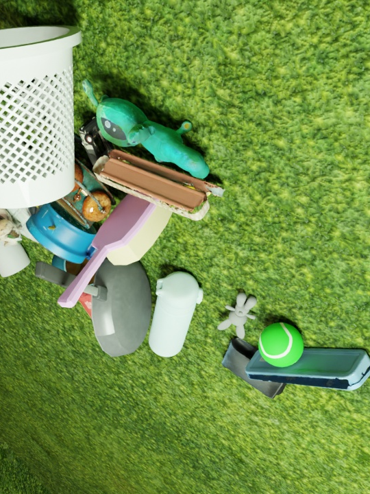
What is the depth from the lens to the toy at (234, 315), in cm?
99.5
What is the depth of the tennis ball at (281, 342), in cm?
93.8
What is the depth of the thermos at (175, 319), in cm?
108.8
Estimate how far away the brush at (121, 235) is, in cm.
90.4
